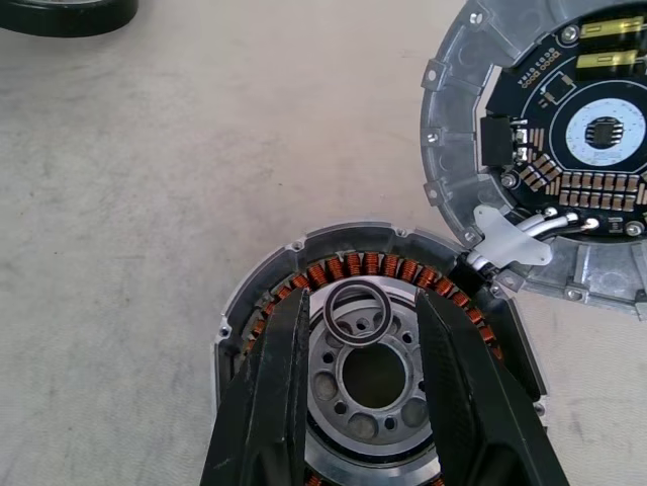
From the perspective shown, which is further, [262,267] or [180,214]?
[180,214]

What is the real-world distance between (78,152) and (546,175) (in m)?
0.175

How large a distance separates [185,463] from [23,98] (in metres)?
0.177

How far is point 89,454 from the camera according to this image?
113mm

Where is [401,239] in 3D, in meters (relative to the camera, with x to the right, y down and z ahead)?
(0.026, 0.000, 0.122)

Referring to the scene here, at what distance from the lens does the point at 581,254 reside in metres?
0.093

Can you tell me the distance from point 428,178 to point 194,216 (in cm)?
9.0

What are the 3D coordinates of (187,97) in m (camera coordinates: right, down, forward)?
(-0.061, -0.066, 0.186)

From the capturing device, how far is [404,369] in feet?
0.353

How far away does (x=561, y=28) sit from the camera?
0.274 feet

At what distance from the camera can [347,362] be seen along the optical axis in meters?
0.109

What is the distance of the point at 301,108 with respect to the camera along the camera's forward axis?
0.186 metres

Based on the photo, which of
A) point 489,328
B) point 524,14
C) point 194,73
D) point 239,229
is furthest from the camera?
point 194,73

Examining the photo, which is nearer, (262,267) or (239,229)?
(262,267)

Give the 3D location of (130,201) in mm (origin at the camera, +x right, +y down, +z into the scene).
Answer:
(-74, -14, 156)

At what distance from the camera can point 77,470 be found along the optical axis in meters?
0.111

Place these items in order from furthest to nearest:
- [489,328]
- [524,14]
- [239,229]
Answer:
1. [239,229]
2. [489,328]
3. [524,14]

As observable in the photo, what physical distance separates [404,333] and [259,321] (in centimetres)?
4.2

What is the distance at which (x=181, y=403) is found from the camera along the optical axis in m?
0.121

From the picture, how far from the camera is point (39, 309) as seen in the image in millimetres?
134

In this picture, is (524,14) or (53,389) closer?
(524,14)

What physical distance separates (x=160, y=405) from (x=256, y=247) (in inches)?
2.42

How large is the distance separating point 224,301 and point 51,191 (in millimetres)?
87
